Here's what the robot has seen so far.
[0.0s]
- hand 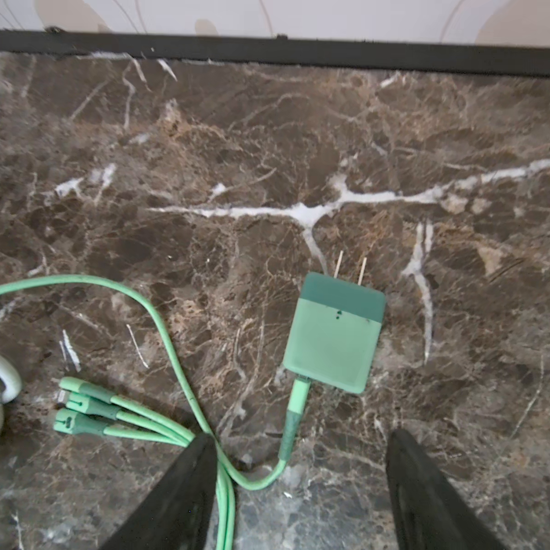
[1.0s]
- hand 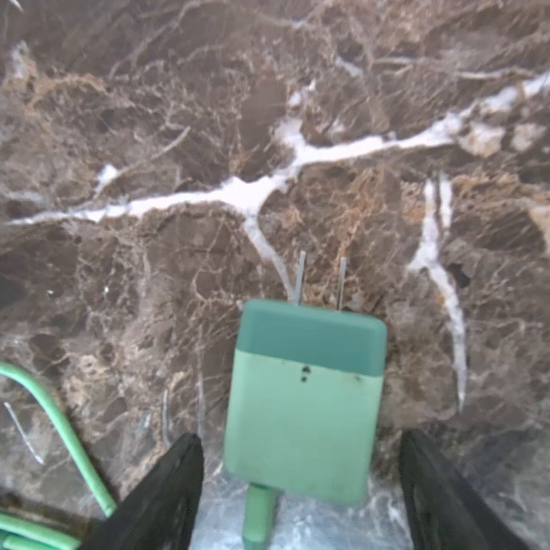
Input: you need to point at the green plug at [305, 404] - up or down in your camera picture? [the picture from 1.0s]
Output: In the wrist camera frame, the gripper points at the green plug at [305, 404] by going up.
